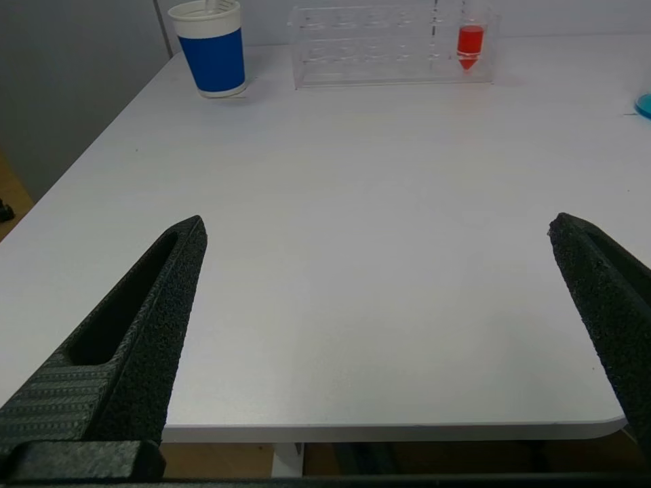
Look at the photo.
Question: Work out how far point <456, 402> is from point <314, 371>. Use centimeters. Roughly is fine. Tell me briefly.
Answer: The estimated distance from point <314, 371> to point <456, 402> is 8 cm.

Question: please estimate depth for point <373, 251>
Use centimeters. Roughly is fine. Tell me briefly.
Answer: The estimated depth of point <373, 251> from the camera is 30 cm.

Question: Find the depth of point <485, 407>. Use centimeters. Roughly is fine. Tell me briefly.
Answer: From the lens, point <485, 407> is about 21 cm away.

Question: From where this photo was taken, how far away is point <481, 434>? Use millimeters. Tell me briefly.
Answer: In this image, the depth of point <481, 434> is roughly 209 mm.

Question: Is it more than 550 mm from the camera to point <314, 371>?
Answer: No

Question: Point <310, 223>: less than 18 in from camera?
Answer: Yes

